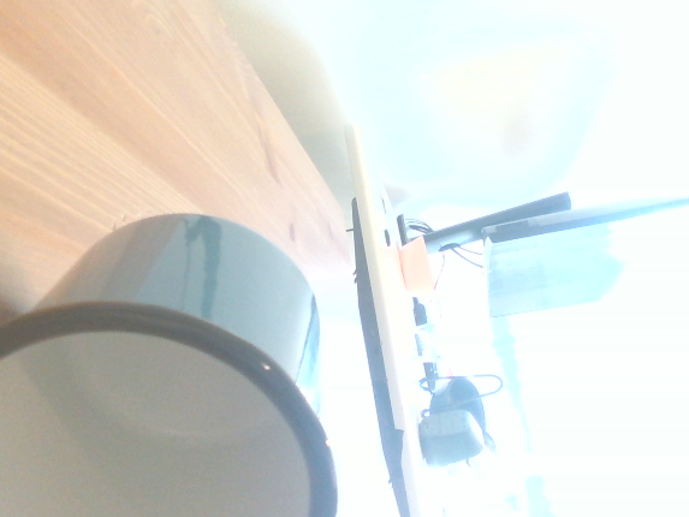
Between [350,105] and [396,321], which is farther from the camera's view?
[350,105]

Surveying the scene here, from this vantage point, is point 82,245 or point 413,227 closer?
point 82,245

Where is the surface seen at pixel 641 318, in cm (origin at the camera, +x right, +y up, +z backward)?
(99.5, -20.0, -246.6)

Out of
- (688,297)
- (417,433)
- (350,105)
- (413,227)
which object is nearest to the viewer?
(417,433)

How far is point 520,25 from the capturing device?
109.0cm

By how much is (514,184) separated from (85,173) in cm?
157.0

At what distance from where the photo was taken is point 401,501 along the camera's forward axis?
97.3 centimetres

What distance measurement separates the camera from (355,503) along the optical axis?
61.9 centimetres

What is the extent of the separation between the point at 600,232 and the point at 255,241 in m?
1.325

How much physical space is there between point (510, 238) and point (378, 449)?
0.671 m

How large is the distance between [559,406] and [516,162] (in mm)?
1234

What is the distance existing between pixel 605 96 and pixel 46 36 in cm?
127.6

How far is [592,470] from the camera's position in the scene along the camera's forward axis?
2.539 meters

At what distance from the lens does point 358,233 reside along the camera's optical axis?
1.093 meters

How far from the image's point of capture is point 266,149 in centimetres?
55.8

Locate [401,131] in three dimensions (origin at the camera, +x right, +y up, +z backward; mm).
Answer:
(106, 238, -1362)

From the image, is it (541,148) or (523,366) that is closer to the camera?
(541,148)

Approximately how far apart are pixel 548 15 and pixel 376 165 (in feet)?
1.653

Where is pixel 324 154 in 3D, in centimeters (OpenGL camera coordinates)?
(-3.9, 20.1, -139.8)

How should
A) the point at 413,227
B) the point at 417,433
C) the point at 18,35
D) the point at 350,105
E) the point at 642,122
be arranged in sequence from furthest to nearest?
the point at 413,227, the point at 642,122, the point at 350,105, the point at 417,433, the point at 18,35

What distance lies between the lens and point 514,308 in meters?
2.028

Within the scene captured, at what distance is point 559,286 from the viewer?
1.892 metres

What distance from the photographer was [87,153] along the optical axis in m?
0.268
